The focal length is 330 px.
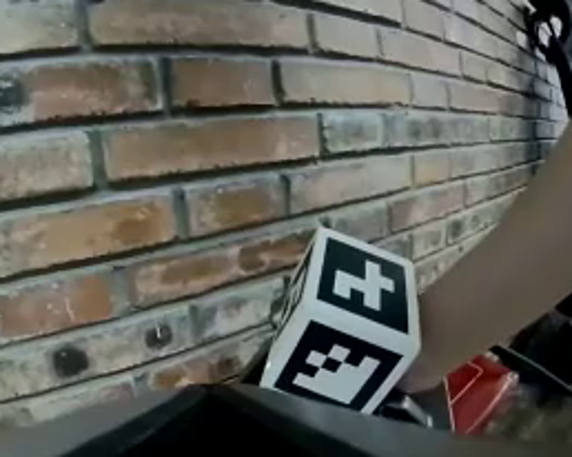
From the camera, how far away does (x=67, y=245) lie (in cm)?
23.4

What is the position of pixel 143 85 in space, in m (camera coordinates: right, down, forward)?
(-0.116, -0.124, 0.251)

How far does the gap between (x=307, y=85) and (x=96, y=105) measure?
0.224m

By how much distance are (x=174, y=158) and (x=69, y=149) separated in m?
0.091

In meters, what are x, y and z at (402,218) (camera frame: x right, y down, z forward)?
(0.173, -0.014, 0.505)

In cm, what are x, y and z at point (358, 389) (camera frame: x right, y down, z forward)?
(4.1, 8.4, 17.2)

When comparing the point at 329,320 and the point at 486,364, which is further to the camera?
the point at 486,364

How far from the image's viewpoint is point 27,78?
193 millimetres

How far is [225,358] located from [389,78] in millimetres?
414

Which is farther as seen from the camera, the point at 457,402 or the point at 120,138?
the point at 457,402

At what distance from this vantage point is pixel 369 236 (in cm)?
46.4

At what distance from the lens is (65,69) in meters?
0.209

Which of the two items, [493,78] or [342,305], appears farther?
[493,78]

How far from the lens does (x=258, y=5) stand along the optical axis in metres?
0.306

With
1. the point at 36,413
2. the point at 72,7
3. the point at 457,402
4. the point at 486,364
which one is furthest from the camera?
the point at 486,364

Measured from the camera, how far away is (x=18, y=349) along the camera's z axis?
218mm

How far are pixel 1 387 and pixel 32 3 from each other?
13.22 inches

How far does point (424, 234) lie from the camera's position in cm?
55.2

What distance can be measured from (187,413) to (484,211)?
762 mm

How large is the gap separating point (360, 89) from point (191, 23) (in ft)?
0.743

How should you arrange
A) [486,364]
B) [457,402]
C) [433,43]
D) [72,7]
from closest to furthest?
[72,7] < [457,402] < [486,364] < [433,43]

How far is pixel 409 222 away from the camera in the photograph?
0.518 meters

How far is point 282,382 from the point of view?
0.176 m
